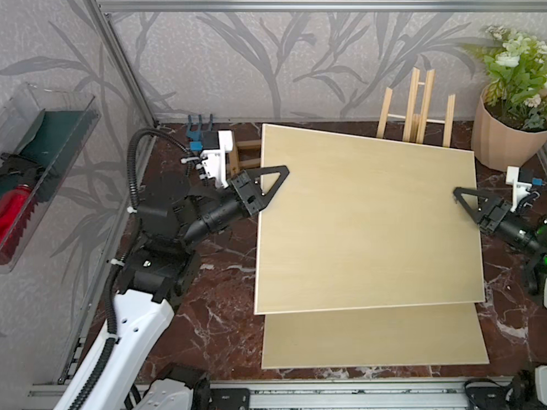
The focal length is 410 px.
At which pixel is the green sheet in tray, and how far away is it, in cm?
(57, 146), 68.5 cm
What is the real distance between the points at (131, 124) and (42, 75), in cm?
37.7
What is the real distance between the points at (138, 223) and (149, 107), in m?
0.783
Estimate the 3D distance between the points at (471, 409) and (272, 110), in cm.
90.2
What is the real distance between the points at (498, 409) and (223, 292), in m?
0.588
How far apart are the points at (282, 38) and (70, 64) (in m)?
0.489
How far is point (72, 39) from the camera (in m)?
0.902
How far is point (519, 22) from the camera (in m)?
1.031
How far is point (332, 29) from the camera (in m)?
1.040
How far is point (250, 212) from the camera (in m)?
0.586
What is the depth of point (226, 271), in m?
0.930
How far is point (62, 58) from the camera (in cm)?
88.2
